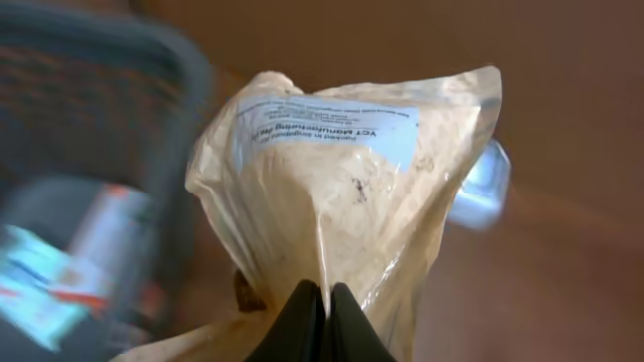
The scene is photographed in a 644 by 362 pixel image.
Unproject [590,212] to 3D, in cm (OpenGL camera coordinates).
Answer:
(52.1, -6.0, -63.2)

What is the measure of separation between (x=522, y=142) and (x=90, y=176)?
68.0cm

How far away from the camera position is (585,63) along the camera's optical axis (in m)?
0.437

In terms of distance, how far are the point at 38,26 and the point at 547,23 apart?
548 millimetres

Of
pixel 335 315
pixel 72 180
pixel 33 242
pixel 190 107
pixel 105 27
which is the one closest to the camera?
pixel 335 315

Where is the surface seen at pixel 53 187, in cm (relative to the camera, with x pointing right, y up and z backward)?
(-35.8, -0.7, -42.9)

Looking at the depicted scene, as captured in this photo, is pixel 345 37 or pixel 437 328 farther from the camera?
pixel 345 37

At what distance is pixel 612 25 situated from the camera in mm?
393

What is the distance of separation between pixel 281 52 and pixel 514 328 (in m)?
0.580

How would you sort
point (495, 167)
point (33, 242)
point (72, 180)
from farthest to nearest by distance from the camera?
1. point (495, 167)
2. point (72, 180)
3. point (33, 242)

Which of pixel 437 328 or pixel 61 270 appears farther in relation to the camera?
pixel 437 328

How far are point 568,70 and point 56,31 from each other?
59.5 centimetres

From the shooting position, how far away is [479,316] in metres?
0.488

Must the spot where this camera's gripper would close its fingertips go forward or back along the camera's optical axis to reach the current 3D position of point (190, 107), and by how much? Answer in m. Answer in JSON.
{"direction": "forward", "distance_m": 0.151}

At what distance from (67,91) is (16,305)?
0.777 feet

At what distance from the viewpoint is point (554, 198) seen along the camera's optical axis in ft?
2.079

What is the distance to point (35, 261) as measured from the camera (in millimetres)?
365

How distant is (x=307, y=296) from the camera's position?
8.1 centimetres

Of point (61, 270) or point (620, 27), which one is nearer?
point (61, 270)

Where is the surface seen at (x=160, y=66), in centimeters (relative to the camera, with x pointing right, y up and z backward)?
(-14.0, 9.9, -27.9)

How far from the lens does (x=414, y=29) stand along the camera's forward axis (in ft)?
1.545

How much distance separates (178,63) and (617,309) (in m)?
0.730

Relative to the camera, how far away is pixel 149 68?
0.285 meters

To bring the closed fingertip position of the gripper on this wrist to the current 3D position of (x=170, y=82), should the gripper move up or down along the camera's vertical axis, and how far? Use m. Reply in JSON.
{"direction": "up", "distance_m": 0.121}

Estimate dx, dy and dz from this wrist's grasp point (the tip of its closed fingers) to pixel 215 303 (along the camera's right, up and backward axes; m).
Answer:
(-0.142, -0.126, -0.335)

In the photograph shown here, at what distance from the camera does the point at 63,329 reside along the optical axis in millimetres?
351

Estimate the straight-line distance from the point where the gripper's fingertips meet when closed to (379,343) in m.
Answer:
0.036
